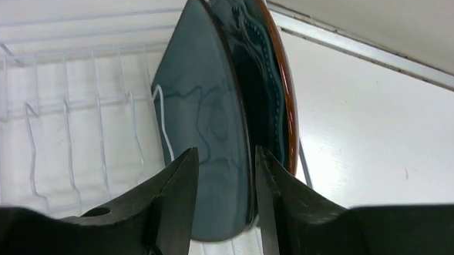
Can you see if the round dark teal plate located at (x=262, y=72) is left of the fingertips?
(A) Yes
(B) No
(B) No
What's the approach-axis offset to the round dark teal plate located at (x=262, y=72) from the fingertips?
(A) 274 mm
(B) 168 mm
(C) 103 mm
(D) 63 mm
(D) 63 mm
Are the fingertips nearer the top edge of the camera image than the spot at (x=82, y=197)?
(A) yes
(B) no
(A) yes
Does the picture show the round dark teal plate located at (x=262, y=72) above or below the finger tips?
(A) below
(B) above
(B) above
